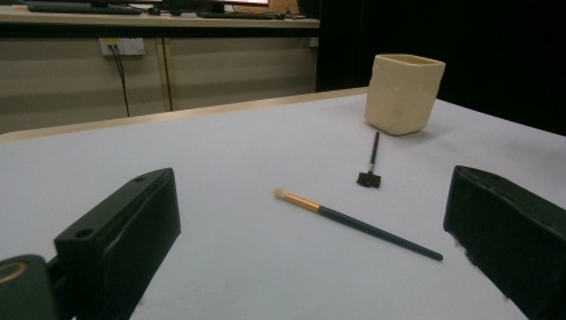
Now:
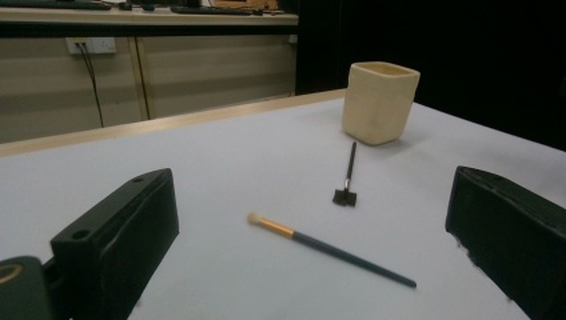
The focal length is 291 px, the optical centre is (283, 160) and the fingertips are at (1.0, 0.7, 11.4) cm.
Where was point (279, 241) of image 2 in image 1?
[305, 215]
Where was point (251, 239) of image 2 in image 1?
[278, 212]
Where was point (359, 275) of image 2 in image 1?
[385, 247]
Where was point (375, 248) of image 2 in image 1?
[400, 225]
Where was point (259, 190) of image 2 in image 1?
[284, 170]
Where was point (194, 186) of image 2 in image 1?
[219, 166]
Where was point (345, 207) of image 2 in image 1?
[369, 188]
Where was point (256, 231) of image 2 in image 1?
[283, 205]
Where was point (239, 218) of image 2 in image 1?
[265, 193]
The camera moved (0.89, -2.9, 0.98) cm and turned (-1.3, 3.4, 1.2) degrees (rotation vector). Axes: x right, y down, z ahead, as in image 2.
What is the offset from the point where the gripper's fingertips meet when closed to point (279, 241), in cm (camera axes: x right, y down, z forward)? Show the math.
Match in image 1: (305, 215)
Lens distortion: small
Corrected for the turn = (305, 215) rotated by (1.3, -3.4, -1.2) degrees = (289, 208)
Parallax in y = 208 - 241 = -33 px
Pixels from centre = 208 - 160 = 48 px
Depth = (focal length * move down - pixels from centre * move ahead) / parallax = (291 * (-2.9) - 48 * 0.98) / (-33) = (-843.9 - 47.04) / (-33) = -890.94 / (-33) = 27.0 cm
Right of the camera = (x - centre x) * depth / focal length = (279 - 283) * 27.0 / 291 = -0.4 cm
Down from the camera = (y - centre y) * depth / focal length = (241 - 160) * 27.0 / 291 = 7.5 cm
From the fingertips = (right, down, depth) - fingertips = (-0.4, 7.5, 27.0) - (1.0, 0.7, 11.4) = (-1.4, 6.8, 15.6) cm
Would closing now pinch that exact spot? no
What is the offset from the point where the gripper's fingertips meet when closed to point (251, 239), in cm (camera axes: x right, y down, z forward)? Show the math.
Match in image 1: (278, 212)
Lens distortion: small
Corrected for the turn = (278, 212) rotated by (1.3, -3.4, -1.2) degrees = (262, 206)
Parallax in y = 206 - 239 = -33 px
Pixels from centre = 206 - 160 = 46 px
Depth = (focal length * move down - pixels from centre * move ahead) / parallax = (291 * (-2.9) - 46 * 0.98) / (-33) = (-843.9 - 45.08) / (-33) = -888.98 / (-33) = 26.9 cm
Right of the camera = (x - centre x) * depth / focal length = (251 - 283) * 26.9 / 291 = -3.0 cm
Down from the camera = (y - centre y) * depth / focal length = (239 - 160) * 26.9 / 291 = 7.3 cm
From the fingertips = (right, down, depth) - fingertips = (-3.0, 7.3, 26.9) - (1.0, 0.7, 11.4) = (-4.0, 6.6, 15.5) cm
Would closing now pinch that exact spot? no
